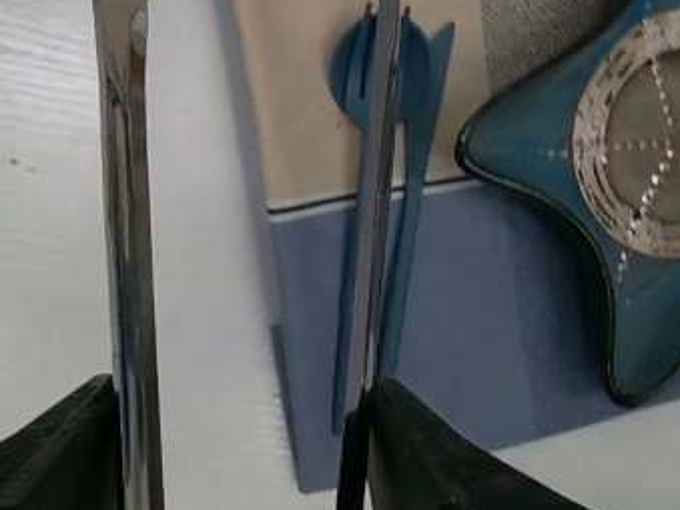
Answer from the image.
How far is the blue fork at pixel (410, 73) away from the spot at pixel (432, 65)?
1.3 centimeters
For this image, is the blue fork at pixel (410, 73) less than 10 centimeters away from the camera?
no
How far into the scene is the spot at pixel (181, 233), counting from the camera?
32.0 centimeters
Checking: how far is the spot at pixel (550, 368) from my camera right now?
35.7 centimeters
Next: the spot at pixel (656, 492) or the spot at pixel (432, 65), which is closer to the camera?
the spot at pixel (432, 65)
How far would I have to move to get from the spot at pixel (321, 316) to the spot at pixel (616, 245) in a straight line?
13.6 centimeters
